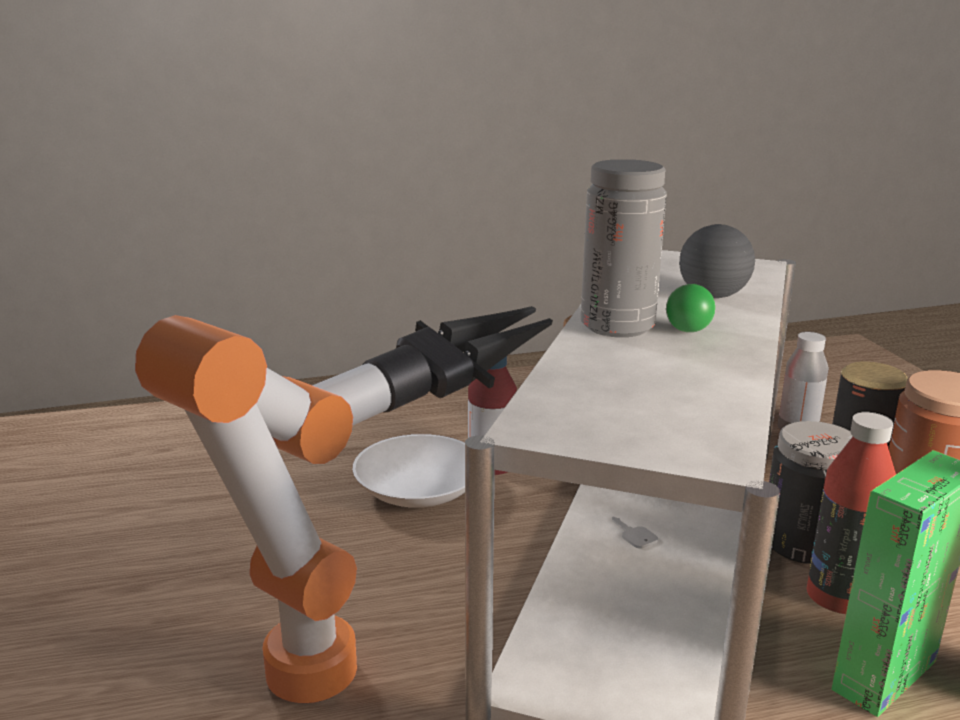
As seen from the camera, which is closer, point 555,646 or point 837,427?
point 555,646

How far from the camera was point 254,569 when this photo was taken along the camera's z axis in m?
0.66

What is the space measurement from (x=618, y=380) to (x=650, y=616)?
0.21 metres

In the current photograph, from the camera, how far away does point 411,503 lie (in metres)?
0.89

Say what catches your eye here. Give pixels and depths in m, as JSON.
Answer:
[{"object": "jar", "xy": [623, 247], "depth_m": 0.706}, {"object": "bowl", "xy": [413, 470], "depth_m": 0.988}]

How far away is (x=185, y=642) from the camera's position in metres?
0.74

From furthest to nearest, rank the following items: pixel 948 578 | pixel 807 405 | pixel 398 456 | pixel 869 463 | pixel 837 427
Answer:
pixel 807 405, pixel 398 456, pixel 837 427, pixel 869 463, pixel 948 578

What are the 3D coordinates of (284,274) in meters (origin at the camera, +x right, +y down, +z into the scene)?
(-0.680, -0.297, 3.169)

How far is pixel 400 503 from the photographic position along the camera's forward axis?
896 millimetres

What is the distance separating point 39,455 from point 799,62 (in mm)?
3222

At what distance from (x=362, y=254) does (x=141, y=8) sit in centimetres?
103.2

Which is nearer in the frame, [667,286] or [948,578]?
[948,578]

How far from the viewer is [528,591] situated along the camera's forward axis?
0.80m

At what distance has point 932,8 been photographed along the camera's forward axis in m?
3.54

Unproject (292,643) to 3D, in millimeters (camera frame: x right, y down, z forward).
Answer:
(-138, 208, 670)

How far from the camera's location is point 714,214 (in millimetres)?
3595

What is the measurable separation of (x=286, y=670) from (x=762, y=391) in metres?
0.40

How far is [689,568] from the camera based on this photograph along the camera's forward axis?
80.3 centimetres
